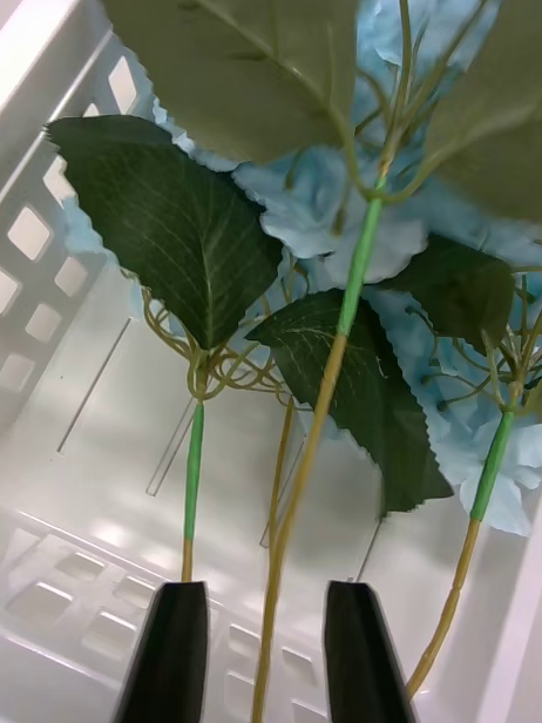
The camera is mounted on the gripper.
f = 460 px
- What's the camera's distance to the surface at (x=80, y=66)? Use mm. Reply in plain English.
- About 163 mm from the camera.
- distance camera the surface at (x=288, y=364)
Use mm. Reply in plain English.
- That's 148 mm.
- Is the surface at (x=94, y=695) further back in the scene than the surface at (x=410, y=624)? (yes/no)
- No
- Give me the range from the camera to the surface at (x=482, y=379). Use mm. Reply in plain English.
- Somewhere near 193 mm.
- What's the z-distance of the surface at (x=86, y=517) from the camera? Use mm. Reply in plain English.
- Roughly 213 mm from the viewpoint.
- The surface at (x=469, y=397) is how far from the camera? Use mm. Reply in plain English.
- That's 194 mm.
